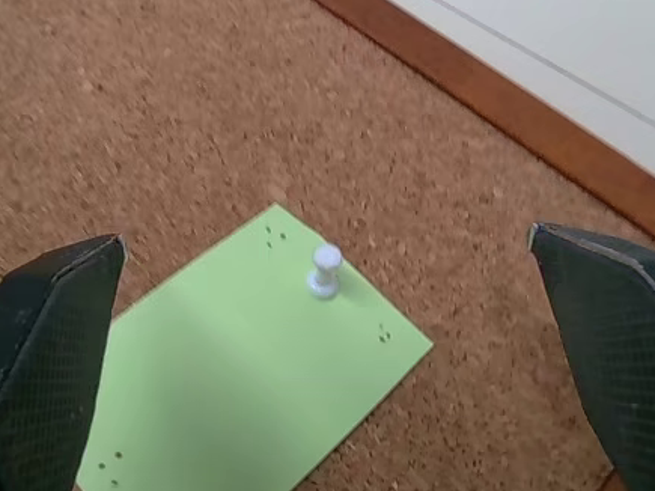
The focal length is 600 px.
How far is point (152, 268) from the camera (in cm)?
14.2
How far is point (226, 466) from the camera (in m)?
0.117
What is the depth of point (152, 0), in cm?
19.8
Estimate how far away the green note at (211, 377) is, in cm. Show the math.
Real size ≈ 5.2 cm
Endpoints: (138, 302), (306, 475)
Size in the image = √((306 - 138)² + (475 - 302)²) = 241 px
Depth = focal length · real size / size in the image = 600 · 5.2 / 241 = 12.9 cm
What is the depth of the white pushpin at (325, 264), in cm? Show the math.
Real size ≈ 1.3 cm
Endpoints: (320, 297), (329, 245)
Size in the image = √((329 - 320)² + (297 - 245)²) = 53 px
Depth = focal length · real size / size in the image = 600 · 1.3 / 53 = 14.7 cm
